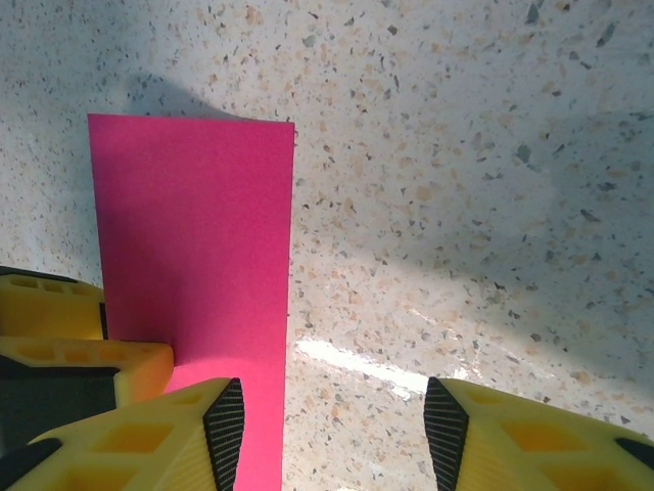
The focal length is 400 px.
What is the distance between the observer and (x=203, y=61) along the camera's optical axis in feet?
0.479

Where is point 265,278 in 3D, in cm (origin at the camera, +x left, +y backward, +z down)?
(2.3, -14.9, 1.1)

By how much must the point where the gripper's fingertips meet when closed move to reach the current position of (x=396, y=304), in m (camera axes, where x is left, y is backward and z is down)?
(-0.020, -0.031, -0.018)

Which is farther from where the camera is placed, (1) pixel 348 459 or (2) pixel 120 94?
(2) pixel 120 94

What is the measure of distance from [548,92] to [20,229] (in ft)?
0.971

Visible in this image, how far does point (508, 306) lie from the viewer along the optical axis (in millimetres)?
106

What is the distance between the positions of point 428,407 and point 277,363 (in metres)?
0.077

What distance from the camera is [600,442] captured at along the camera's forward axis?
6.0 centimetres

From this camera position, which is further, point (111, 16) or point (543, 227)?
point (111, 16)

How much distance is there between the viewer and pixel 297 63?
126 mm

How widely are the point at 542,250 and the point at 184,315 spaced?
0.437 ft

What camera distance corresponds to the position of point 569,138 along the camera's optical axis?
92 mm

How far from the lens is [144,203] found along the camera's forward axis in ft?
0.520

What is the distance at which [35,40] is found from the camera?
7.97 inches

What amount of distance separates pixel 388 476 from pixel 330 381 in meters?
0.038

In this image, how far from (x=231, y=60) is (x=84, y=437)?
0.123 meters

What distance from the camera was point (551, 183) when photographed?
96 millimetres

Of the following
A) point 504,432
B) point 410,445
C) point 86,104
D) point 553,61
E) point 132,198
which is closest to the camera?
point 504,432

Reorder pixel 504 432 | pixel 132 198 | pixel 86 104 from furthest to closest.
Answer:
pixel 86 104, pixel 132 198, pixel 504 432

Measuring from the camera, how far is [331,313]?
0.450ft

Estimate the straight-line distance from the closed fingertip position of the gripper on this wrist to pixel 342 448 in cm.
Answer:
6.6

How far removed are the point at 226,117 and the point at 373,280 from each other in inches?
3.14

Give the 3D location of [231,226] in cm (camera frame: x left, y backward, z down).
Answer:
(3.6, -14.9, -0.9)

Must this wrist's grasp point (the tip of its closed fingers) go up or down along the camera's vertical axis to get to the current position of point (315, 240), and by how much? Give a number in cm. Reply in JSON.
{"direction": "up", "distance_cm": 3.8}

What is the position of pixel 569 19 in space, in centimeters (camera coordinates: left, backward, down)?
(-5.4, -8.8, -5.1)

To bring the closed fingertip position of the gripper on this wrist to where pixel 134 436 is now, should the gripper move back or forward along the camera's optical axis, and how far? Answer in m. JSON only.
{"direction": "back", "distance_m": 0.023}

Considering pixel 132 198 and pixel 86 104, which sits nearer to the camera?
pixel 132 198
